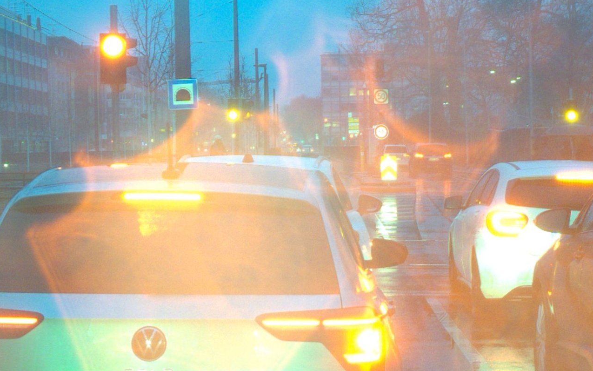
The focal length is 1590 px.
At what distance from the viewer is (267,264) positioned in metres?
5.18

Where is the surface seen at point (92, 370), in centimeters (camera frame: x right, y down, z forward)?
(-66, 59, 516)

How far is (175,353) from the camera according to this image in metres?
5.16

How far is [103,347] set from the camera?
515 cm

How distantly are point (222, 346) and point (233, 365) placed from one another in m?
0.07

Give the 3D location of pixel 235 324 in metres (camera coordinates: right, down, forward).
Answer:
(-0.20, 0.45, 5.17)

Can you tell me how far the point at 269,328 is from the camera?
517 centimetres

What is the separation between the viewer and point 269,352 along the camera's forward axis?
520 centimetres

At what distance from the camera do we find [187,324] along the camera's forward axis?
517 centimetres

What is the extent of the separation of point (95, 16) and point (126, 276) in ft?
88.1

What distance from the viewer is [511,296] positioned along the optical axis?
1370 centimetres

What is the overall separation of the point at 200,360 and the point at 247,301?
0.80ft

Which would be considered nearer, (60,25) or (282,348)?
(282,348)

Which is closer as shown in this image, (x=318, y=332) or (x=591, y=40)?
(x=318, y=332)

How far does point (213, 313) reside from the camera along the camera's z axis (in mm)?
5187

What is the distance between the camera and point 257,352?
5188 mm

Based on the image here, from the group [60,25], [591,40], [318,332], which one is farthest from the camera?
[60,25]

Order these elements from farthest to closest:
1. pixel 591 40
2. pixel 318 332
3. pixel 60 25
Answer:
pixel 60 25
pixel 591 40
pixel 318 332

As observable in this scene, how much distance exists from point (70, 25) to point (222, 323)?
26.9 metres

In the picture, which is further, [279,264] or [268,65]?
[268,65]

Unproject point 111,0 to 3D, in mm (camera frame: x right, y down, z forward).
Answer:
(-3646, -3631, 31519)

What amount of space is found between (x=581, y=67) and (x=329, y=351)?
8.94 meters

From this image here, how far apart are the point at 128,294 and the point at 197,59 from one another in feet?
88.0
